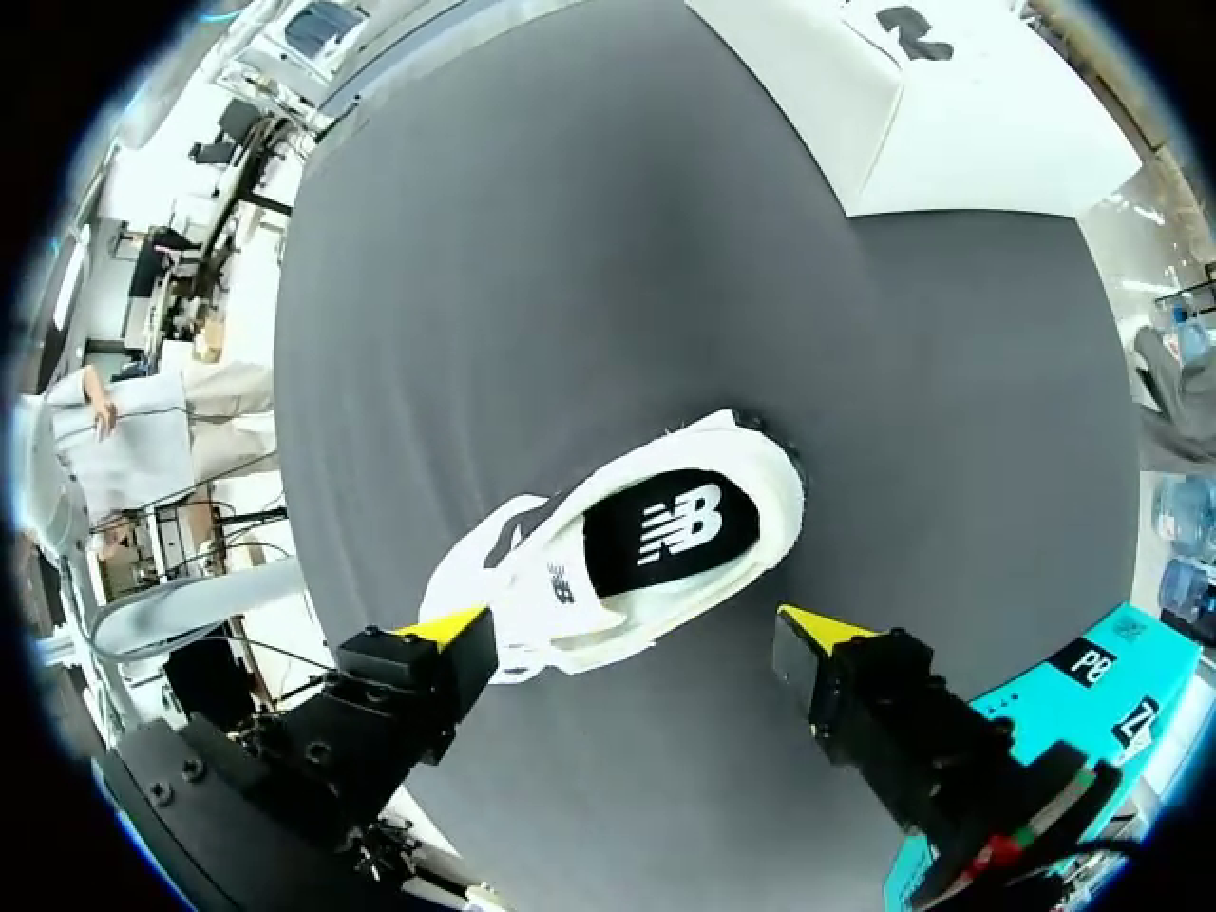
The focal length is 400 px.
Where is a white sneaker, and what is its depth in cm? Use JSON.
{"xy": [703, 494], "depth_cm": 21.1}
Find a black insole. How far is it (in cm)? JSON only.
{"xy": [673, 527], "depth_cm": 21.7}
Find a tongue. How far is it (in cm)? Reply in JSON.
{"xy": [551, 603], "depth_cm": 17.4}
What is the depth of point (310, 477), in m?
0.352
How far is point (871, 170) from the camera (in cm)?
15.0
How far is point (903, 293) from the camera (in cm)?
20.8
